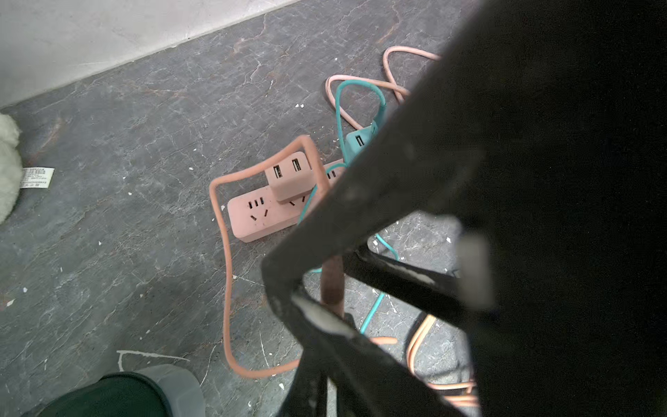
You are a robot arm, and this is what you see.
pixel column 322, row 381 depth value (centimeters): 6.2
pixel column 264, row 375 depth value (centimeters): 21.6
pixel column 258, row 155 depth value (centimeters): 30.7
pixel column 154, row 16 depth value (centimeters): 37.0
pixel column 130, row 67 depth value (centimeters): 36.5
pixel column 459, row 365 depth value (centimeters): 22.3
